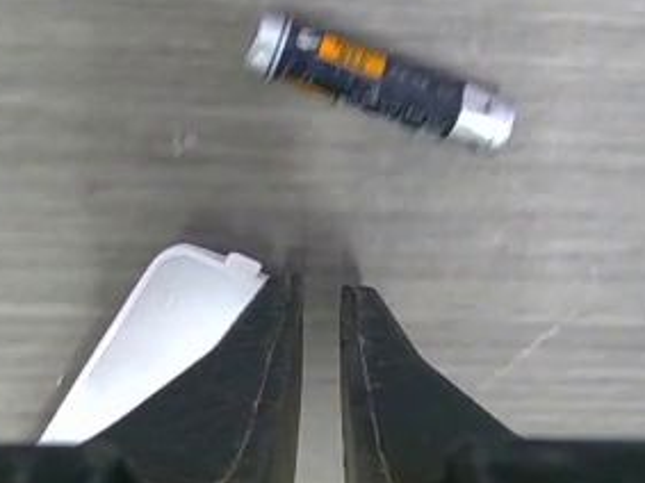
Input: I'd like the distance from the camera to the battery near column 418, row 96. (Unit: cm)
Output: The camera is 13.5cm from the battery near column 418, row 96.
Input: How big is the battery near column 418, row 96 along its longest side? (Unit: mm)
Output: Probably 41mm.
